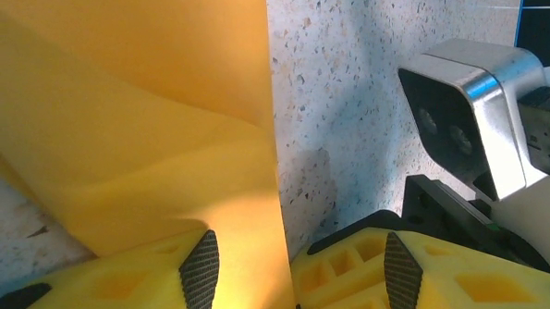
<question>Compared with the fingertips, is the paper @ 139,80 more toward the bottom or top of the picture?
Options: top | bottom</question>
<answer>top</answer>
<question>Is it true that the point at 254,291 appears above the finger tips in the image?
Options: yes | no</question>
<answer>no</answer>
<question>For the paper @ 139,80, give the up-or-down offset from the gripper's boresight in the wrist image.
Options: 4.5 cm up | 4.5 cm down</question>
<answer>4.5 cm up</answer>
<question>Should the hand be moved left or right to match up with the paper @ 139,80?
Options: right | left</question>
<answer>left</answer>
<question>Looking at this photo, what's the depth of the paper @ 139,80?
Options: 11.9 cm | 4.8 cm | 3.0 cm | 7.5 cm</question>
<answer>7.5 cm</answer>
